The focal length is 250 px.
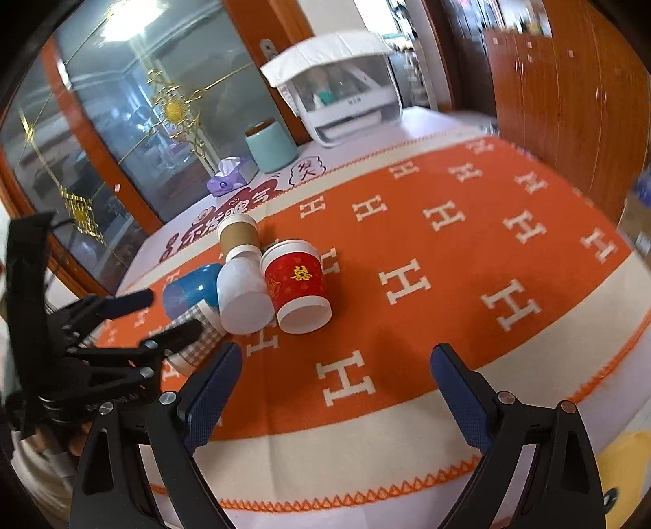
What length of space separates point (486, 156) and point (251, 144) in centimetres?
55.1

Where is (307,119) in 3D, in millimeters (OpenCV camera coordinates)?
(-71, -397, 531)

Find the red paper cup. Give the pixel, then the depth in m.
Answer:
(296, 285), 0.233 m

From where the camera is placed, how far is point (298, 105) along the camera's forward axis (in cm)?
50.9

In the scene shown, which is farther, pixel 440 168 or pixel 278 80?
pixel 278 80

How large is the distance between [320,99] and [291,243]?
18.19 inches

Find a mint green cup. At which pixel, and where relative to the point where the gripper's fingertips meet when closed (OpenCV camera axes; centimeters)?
(271,147), offset (-16.7, -37.8, 44.0)

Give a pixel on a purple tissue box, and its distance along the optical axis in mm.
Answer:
(228, 179), 628 mm

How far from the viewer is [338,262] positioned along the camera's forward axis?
0.312 metres

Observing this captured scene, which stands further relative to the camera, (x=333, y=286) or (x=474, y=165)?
(x=474, y=165)

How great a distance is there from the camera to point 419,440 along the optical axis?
0.159 meters

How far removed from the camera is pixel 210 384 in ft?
0.274

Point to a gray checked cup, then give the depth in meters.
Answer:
(195,338), 0.156 meters

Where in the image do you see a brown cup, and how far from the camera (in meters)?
(239, 234), 0.339 meters

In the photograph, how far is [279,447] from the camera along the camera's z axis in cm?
19.0

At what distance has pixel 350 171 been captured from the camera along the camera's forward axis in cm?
45.9

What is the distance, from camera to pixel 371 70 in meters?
0.454

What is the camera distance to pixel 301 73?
440 mm

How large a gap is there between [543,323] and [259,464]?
30.0 centimetres

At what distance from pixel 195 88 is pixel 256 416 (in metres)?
0.871

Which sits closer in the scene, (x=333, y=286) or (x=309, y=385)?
(x=309, y=385)

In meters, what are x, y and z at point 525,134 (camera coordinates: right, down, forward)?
(1.576, -1.192, 1.352)

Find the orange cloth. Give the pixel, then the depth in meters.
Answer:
(448, 252), 0.262 meters
